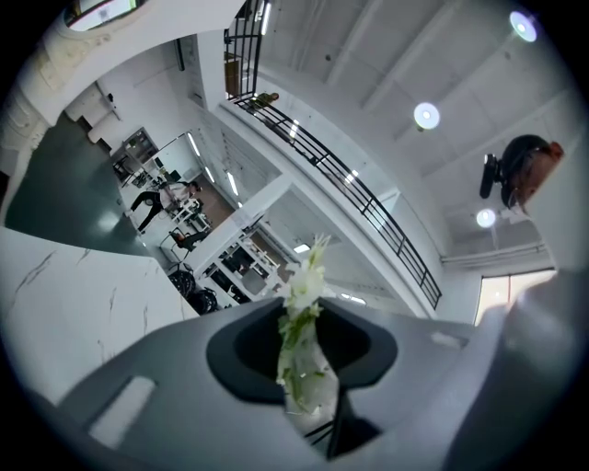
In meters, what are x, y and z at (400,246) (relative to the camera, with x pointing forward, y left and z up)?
(2.844, -2.482, -0.369)

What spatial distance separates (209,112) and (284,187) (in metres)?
2.672

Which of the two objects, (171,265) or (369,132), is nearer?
(171,265)

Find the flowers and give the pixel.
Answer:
[304,281]

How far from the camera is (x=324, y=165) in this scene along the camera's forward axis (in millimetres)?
2784

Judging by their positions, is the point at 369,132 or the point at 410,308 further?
the point at 369,132

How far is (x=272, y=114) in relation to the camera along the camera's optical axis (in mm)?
2848

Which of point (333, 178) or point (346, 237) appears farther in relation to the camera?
point (333, 178)

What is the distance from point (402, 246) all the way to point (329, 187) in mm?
2353

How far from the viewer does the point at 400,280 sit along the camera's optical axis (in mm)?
2471

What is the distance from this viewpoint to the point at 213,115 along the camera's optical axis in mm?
2276

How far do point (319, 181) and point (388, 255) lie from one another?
1.924 m

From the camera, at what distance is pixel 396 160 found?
327.2 centimetres

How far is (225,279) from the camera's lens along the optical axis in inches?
90.86

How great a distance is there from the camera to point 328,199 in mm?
2339

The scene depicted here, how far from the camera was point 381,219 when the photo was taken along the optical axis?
10.133 feet

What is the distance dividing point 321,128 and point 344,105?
2127mm

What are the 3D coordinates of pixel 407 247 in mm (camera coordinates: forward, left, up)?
(3043, -2882, -451)
